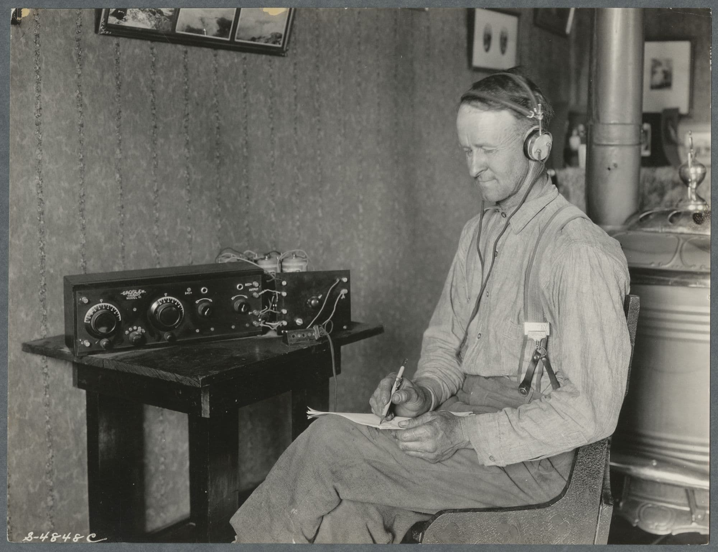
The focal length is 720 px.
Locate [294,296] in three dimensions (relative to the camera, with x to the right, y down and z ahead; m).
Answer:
(-0.20, 0.06, 2.26)

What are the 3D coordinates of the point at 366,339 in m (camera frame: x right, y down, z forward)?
(0.04, 0.32, 3.58)

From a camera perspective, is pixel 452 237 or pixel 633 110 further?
pixel 452 237

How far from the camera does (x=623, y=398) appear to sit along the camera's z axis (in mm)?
1630

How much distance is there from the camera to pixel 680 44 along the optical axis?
4.33 m

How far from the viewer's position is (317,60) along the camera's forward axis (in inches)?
121

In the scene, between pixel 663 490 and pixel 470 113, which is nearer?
pixel 470 113

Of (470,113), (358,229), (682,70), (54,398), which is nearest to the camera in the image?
(470,113)

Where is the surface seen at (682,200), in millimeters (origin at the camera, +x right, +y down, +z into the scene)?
(1220, -284, 2711)

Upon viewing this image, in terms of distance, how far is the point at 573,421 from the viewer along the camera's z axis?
1.62 m

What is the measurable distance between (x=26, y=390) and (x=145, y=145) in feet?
2.94

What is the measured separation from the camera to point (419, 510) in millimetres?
1736

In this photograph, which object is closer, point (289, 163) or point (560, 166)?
point (289, 163)

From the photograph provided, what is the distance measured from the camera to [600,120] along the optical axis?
2785 mm

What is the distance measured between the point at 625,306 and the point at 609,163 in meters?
1.28

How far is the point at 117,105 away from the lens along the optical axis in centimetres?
239

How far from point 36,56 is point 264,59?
3.09 ft

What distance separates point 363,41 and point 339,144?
1.64ft

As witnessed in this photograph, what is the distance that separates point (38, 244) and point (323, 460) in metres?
1.18

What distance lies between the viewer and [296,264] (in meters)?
2.37

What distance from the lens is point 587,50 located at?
16.0 ft

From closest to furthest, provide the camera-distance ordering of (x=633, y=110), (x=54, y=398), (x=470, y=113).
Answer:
(x=470, y=113) → (x=54, y=398) → (x=633, y=110)

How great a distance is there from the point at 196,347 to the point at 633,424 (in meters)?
1.65
